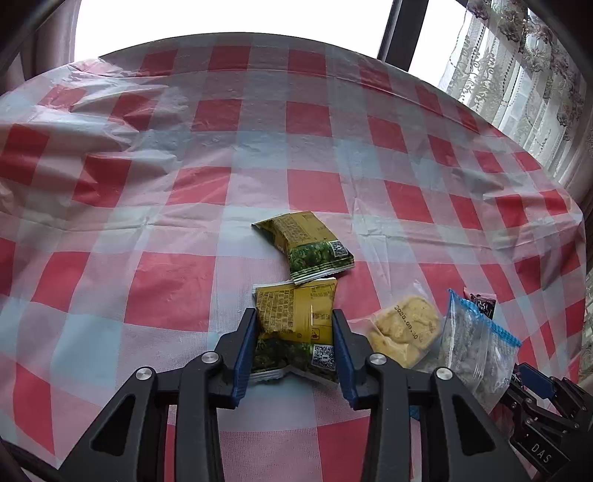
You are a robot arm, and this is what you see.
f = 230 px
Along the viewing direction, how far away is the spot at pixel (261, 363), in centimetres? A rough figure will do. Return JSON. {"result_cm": 11}
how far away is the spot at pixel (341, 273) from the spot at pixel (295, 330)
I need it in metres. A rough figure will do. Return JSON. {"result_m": 0.07}
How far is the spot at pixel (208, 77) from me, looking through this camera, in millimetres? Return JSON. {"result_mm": 223}
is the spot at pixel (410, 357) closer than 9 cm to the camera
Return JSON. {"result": false}
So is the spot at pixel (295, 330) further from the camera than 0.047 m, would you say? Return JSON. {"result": true}
